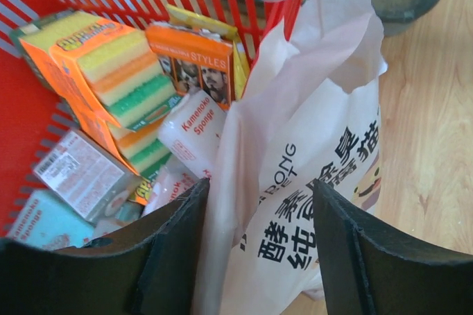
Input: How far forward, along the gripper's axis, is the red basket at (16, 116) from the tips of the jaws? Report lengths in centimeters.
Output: 15.4 centimeters.
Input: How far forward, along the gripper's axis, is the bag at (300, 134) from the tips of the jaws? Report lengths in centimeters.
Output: 3.3 centimeters.
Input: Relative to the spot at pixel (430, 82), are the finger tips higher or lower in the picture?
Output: Lower.
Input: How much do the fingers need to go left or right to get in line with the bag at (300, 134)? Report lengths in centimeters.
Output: Right: 2.2 centimeters.
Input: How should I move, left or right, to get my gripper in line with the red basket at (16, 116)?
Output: Left.
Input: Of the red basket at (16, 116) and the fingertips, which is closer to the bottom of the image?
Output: The fingertips.
